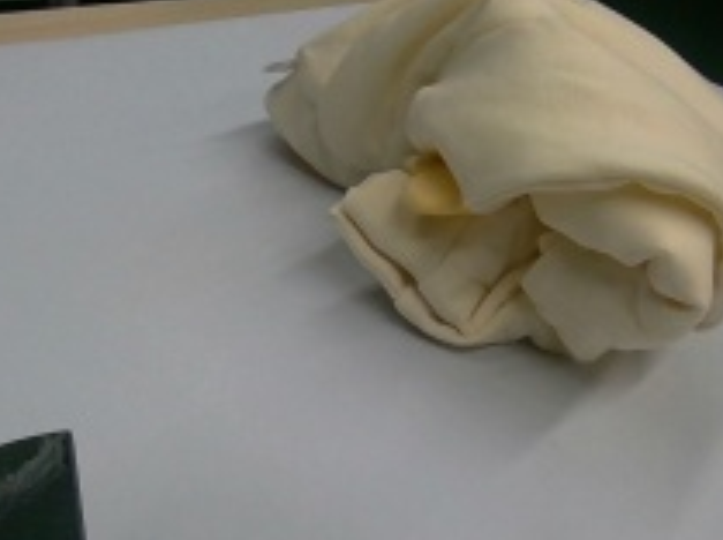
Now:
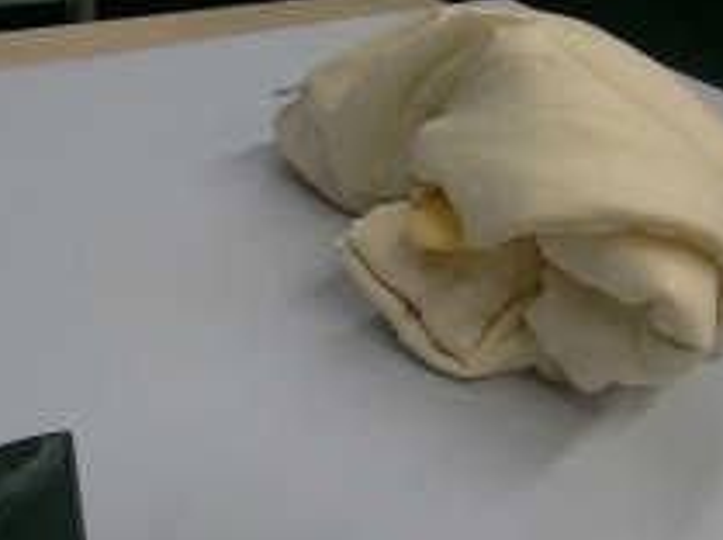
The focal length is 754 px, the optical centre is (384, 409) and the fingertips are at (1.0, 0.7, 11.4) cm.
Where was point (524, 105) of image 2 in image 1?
[520, 67]
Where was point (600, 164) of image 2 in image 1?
[597, 123]
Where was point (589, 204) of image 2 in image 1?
[588, 162]
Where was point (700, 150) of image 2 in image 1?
[695, 113]
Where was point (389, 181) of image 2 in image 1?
[382, 154]
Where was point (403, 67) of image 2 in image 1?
[397, 37]
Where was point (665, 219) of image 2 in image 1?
[663, 177]
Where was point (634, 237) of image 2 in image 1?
[632, 196]
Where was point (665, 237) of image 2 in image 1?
[663, 195]
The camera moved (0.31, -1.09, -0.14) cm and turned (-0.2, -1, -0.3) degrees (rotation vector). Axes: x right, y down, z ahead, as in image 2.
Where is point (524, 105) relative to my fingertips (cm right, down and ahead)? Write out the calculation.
In image 1: (520, 67)
Lens distortion: small
With the camera's turn undone = (520, 67) rotated by (0.2, 1, 0.3) degrees = (536, 63)
Disparity in y = 63 - 105 = -42 px
Pixels from centre = 63 - 409 = -346 px
Depth = (focal length * move down - pixels from centre * move ahead) / disparity = (754 * (-1.09) - (-346) * (-0.14)) / (-42) = (-821.86 - 48.44) / (-42) = -870.3 / (-42) = 20.7 cm
Right of the camera = (x - centre x) * depth / focal length = (524 - 384) * 20.7 / 754 = 3.8 cm
Down from the camera = (y - centre y) * depth / focal length = (105 - 409) * 20.7 / 754 = -8.3 cm
From the fingertips = (right, down, depth) - fingertips = (3.8, -8.3, 20.7) - (1.0, 0.7, 11.4) = (2.8, -9.0, 9.3) cm
Would the fingertips close on that exact spot? no
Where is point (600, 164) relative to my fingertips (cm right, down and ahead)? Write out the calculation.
In image 1: (597, 123)
Lens distortion: small
With the camera's turn undone = (597, 123) rotated by (0.2, 1, 0.3) degrees = (613, 120)
Disparity in y = 120 - 164 = -44 px
Pixels from centre = 120 - 409 = -289 px
Depth = (focal length * move down - pixels from centre * move ahead) / disparity = (754 * (-1.09) - (-289) * (-0.14)) / (-44) = (-821.86 - 40.46) / (-44) = -862.32 / (-44) = 19.6 cm
Right of the camera = (x - centre x) * depth / focal length = (600 - 384) * 19.6 / 754 = 5.6 cm
Down from the camera = (y - centre y) * depth / focal length = (164 - 409) * 19.6 / 754 = -6.4 cm
From the fingertips = (right, down, depth) - fingertips = (5.6, -6.4, 19.6) - (1.0, 0.7, 11.4) = (4.6, -7.1, 8.2) cm
Would the fingertips close on that exact spot? no
